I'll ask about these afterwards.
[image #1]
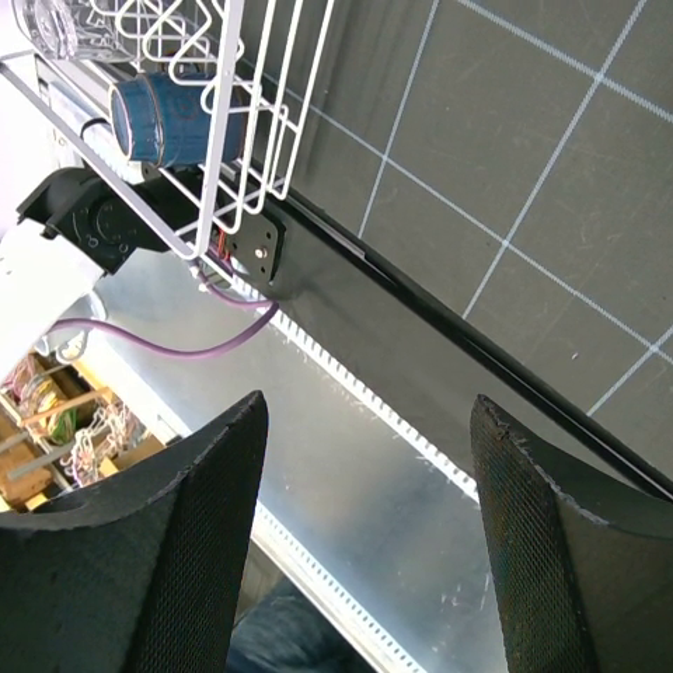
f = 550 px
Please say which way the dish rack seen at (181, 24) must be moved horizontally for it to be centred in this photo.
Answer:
right
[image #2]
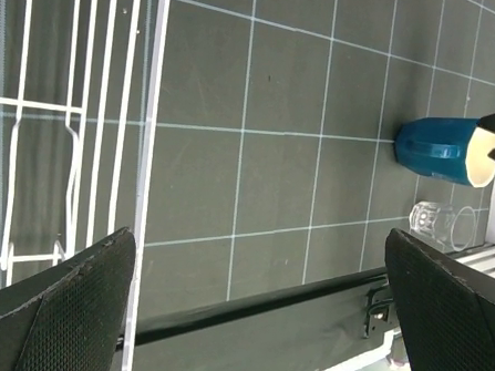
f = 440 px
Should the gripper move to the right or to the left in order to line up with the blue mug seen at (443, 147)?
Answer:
right
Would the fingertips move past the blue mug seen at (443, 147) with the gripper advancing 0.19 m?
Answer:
no
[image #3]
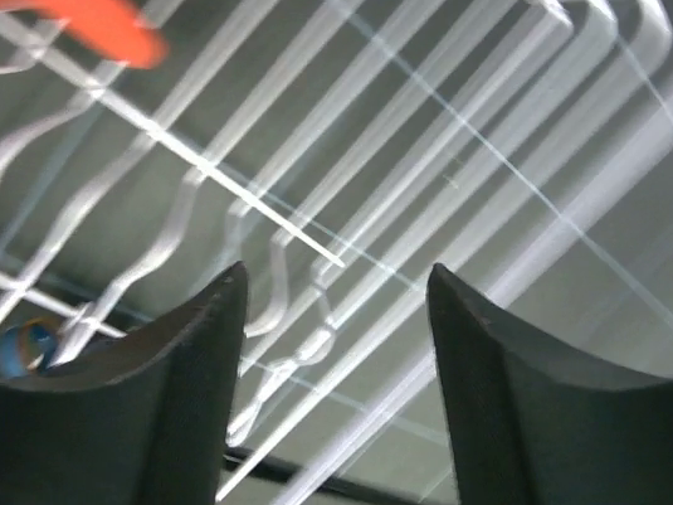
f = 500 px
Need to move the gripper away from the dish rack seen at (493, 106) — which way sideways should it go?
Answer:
left
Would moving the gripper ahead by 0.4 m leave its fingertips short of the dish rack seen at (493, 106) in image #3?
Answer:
no
